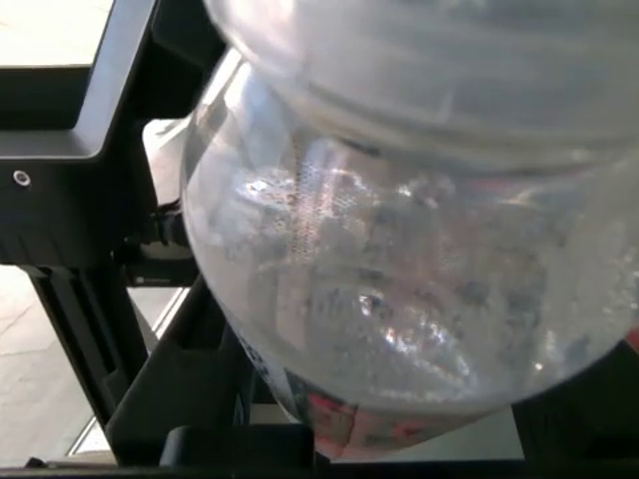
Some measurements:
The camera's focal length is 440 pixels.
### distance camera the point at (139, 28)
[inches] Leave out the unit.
6.8

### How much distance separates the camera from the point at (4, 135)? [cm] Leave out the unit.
21.1

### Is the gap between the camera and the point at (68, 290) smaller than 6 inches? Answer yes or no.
no

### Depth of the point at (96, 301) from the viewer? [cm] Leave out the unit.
28.5

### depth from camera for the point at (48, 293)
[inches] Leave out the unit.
11.2

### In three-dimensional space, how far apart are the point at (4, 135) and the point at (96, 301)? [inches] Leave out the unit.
4.6

